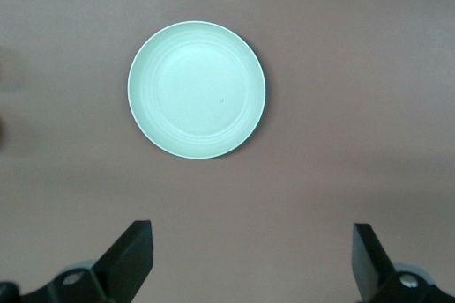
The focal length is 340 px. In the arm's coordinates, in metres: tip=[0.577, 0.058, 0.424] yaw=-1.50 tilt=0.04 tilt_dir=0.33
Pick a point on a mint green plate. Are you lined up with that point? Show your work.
Mint green plate: pixel (197, 86)
Where the gripper would land: (272, 122)
Gap right in the picture ≈ -0.126 m
Gap up in the picture ≈ 0.063 m
Picture right, in the arm's axes = (cos(yaw), sin(yaw)) = (cos(-1.50), sin(-1.50)) = (0.071, -0.997)
Picture up, in the arm's axes = (-sin(yaw), cos(yaw)) = (0.997, 0.071)
Move = gap right × picture right + gap up × picture up = -0.126 × (0.071, -0.997) + 0.063 × (0.997, 0.071) = (0.054, 0.130) m
New position = tip + move = (0.577, 0.058) + (0.054, 0.130) = (0.631, 0.188) m
Length of the move = √(0.054² + 0.130²) = 0.141 m
Lined up (within 0.02 m)? 0.141 ≥ 0.02, so no
